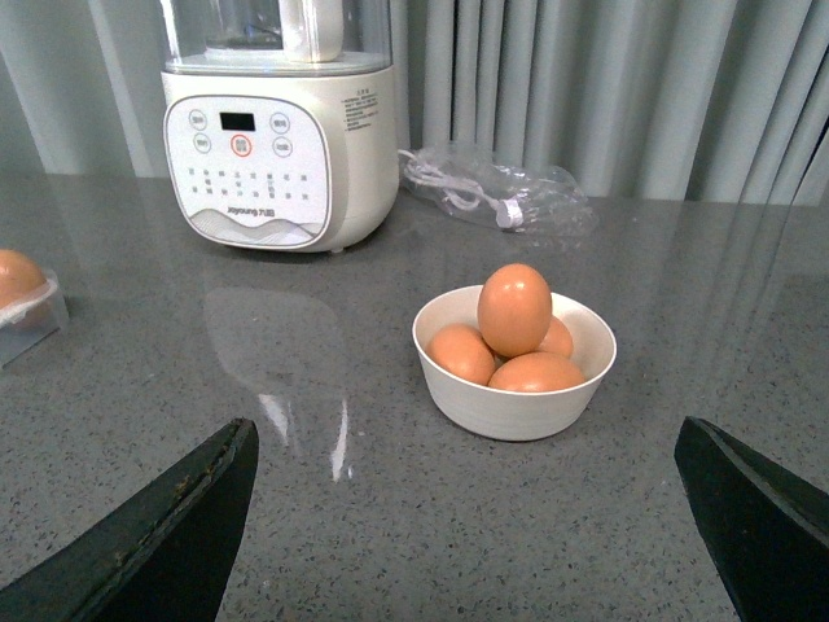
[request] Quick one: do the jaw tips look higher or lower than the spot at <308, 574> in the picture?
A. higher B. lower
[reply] A
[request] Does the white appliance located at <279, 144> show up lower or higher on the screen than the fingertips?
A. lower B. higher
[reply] B
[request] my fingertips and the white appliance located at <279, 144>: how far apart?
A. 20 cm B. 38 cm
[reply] B
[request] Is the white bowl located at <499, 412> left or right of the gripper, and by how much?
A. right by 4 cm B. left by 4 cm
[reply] A
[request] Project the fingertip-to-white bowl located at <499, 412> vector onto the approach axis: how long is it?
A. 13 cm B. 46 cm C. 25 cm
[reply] A
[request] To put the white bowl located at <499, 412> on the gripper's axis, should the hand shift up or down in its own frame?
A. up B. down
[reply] B
